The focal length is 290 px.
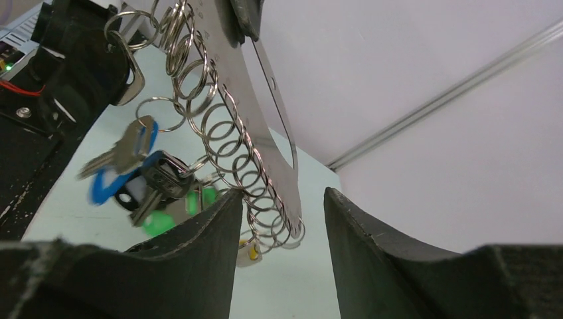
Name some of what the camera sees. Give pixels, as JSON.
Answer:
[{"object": "keyring", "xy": [251, 155]}]

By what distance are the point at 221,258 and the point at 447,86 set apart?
0.901 m

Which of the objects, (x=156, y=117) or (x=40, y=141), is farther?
(x=156, y=117)

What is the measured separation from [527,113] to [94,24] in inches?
34.01

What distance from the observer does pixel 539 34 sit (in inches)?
27.32

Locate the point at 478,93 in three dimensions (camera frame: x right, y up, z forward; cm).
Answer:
(53.2, 18.4, 77.3)

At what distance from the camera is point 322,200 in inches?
32.64

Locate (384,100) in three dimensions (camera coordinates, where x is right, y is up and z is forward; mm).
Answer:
(297, 178, 843)

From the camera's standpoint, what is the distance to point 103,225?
37.2cm

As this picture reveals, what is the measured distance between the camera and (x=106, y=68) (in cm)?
37.7

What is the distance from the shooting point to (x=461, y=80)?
798 millimetres

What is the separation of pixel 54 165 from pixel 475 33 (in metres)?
0.901

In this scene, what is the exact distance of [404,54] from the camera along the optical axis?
0.735 meters

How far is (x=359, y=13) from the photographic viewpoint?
657mm

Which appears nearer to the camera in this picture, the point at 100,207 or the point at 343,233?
the point at 343,233

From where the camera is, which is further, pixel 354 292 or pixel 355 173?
pixel 355 173

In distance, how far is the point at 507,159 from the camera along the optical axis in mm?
647

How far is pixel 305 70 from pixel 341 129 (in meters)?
0.251
